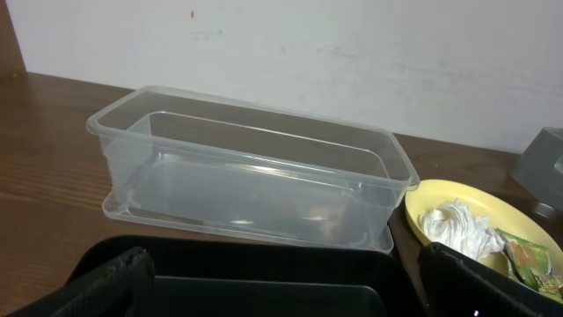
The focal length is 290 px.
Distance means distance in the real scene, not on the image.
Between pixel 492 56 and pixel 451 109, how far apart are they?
0.377 ft

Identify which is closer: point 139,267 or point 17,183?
point 139,267

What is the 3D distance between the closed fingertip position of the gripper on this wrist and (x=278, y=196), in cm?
19.2

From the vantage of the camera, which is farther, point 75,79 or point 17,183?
point 75,79

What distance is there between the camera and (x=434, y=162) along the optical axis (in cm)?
53.4

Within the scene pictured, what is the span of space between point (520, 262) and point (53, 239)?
0.489 m

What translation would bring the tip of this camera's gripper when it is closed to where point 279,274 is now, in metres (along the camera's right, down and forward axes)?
(-0.003, 0.075, 0.174)

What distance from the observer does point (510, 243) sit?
0.339 metres

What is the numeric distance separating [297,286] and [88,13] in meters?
0.608

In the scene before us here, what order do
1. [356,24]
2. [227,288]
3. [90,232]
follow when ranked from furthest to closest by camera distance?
[356,24]
[90,232]
[227,288]

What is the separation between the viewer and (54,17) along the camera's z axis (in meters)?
0.538

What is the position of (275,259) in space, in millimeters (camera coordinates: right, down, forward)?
(-7, 93, 265)

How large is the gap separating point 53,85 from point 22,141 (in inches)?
8.80

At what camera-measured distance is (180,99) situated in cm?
36.9

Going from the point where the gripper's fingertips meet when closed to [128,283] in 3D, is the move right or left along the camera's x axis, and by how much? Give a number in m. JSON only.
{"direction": "left", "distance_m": 0.043}

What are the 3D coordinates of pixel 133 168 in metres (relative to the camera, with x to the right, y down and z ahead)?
(-0.151, 0.009, 0.286)

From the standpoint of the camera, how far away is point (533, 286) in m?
0.288

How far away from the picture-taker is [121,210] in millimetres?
309

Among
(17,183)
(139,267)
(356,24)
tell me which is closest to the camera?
(139,267)

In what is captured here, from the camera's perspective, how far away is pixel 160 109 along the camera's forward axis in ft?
1.221

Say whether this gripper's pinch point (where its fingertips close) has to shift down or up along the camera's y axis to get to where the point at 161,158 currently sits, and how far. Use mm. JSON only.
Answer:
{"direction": "up", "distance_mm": 34}

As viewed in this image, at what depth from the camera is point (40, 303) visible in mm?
59

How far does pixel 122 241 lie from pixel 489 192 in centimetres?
53.6

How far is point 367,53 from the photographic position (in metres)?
0.539

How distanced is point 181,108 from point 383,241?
0.987ft

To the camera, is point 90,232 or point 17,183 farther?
point 17,183

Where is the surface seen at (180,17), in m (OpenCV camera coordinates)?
(-0.190, -0.263, 0.525)
